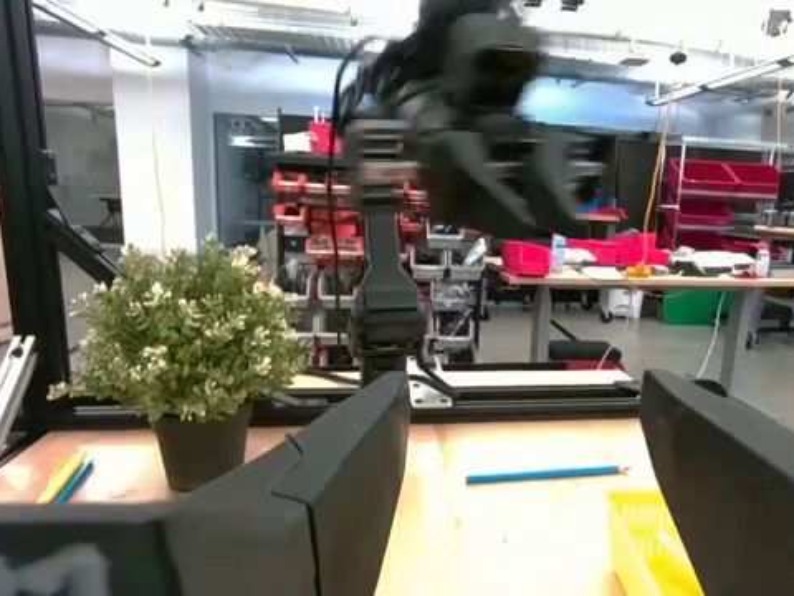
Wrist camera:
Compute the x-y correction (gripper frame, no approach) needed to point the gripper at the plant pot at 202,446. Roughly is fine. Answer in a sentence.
It's 0.24 metres to the left and 0.22 metres down in the gripper's frame.

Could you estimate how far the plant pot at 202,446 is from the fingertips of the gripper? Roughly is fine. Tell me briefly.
0.44 metres in a straight line.

